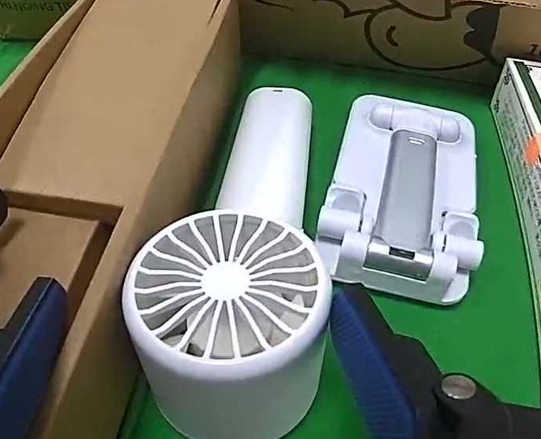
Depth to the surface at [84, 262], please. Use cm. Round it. 16 centimeters
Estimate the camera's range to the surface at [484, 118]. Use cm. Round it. 25 centimeters
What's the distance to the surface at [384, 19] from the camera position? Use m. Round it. 0.23 meters
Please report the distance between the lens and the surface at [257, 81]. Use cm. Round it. 26 centimeters
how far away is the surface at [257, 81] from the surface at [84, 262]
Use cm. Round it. 14 centimeters
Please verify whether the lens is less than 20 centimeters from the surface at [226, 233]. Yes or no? yes
